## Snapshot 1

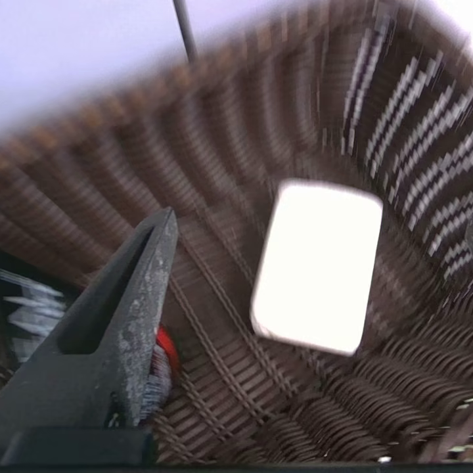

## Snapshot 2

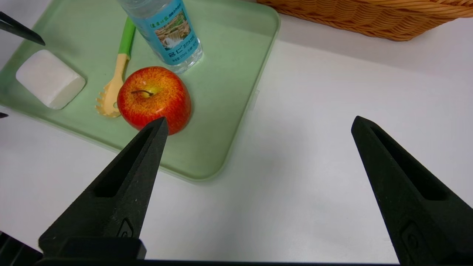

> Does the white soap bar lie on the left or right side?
left
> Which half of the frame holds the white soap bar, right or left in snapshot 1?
right
